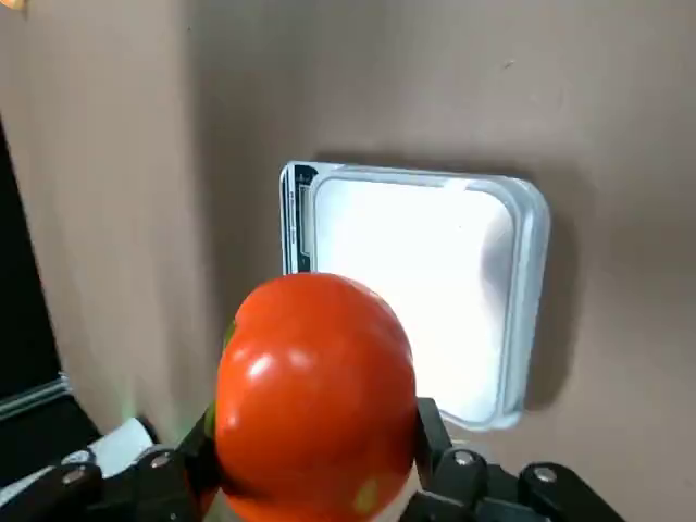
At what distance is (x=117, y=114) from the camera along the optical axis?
21.45 inches

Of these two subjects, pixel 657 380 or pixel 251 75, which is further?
pixel 251 75

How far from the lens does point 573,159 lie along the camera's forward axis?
206mm

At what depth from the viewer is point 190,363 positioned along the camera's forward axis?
574 mm

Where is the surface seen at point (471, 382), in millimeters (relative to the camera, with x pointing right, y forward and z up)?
(69, 238, -68)

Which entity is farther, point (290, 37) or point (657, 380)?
point (290, 37)

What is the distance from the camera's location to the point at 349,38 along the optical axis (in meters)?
0.277

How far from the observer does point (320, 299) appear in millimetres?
129

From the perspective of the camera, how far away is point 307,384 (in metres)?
0.114

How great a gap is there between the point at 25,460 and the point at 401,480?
136.5 cm

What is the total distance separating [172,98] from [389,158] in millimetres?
292

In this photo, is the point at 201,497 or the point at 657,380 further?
the point at 657,380

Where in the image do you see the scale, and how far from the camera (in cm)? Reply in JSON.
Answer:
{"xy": [413, 289], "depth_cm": 24.8}

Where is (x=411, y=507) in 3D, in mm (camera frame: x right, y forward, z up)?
(12, 80, -47)

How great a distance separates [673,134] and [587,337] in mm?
104

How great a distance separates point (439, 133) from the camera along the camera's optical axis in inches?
9.85

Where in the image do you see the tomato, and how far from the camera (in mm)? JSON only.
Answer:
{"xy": [314, 393], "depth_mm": 114}

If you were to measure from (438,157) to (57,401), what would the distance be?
1424 mm

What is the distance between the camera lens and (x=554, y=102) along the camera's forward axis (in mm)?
206
